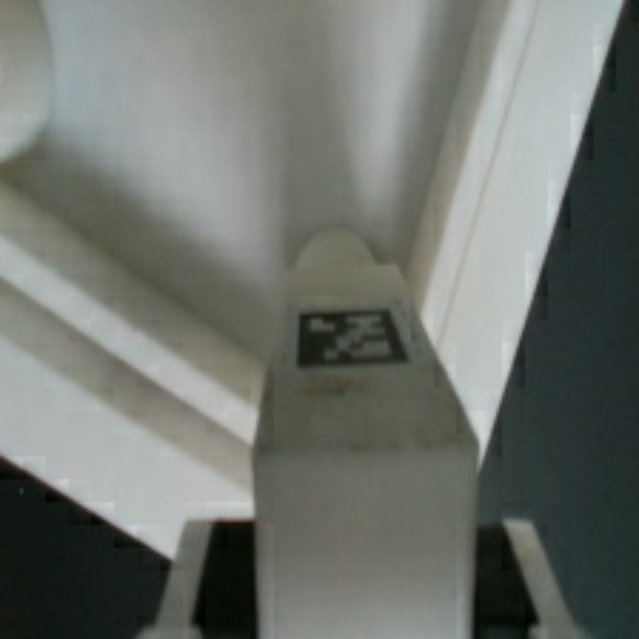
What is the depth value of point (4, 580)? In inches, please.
6.6 in.
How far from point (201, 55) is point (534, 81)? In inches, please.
3.8 in.
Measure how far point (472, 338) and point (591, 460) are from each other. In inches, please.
2.8 in.
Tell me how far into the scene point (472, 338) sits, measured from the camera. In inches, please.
5.1 in.
